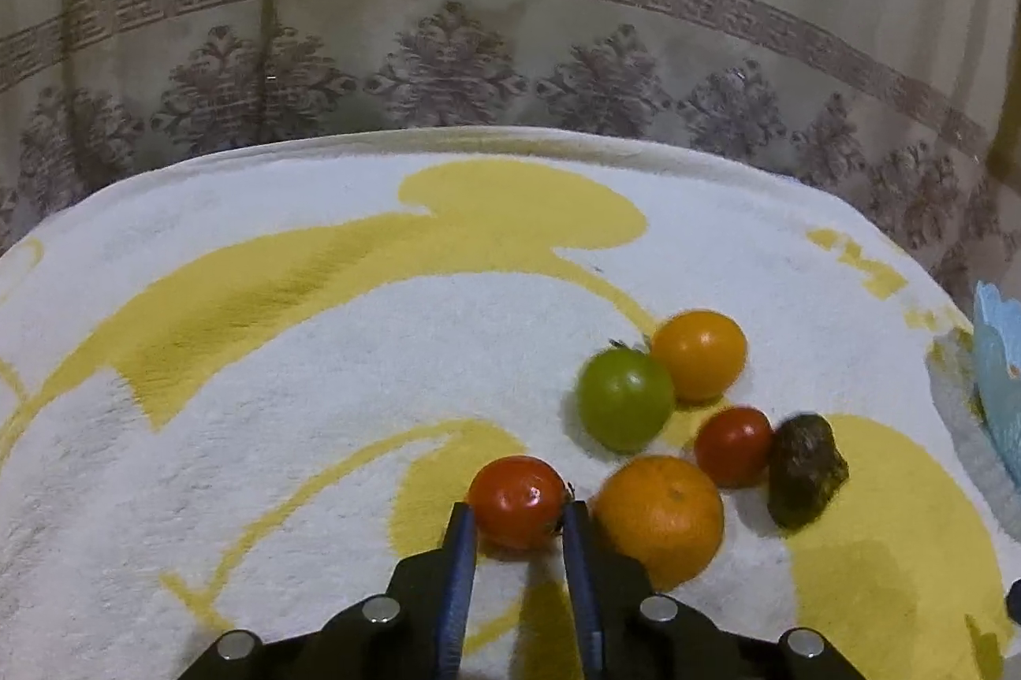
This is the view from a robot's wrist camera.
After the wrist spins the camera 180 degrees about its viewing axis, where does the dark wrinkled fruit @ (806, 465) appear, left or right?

Left.

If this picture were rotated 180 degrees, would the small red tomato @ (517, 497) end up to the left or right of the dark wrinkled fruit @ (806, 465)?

Right.

